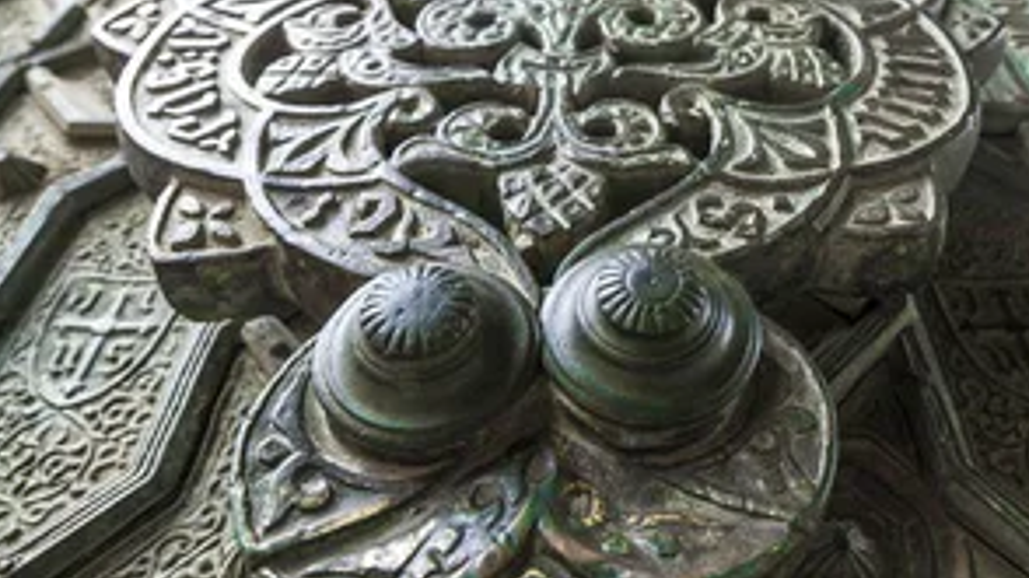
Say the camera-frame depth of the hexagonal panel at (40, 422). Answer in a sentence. From where the picture was taken, the hexagonal panel at (40, 422) is about 0.417 m away.
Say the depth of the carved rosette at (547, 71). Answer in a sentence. From where the picture was taken, the carved rosette at (547, 71) is about 0.405 m away.
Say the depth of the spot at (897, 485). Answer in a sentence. From where the picture was taken, the spot at (897, 485) is about 0.367 m away.
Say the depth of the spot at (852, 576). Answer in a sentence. From where the picture was taken, the spot at (852, 576) is about 0.336 m away.
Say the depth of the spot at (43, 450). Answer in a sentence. From where the picture was taken, the spot at (43, 450) is about 0.407 m away.
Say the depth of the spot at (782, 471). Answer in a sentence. From where the picture was taken, the spot at (782, 471) is about 0.287 m away.
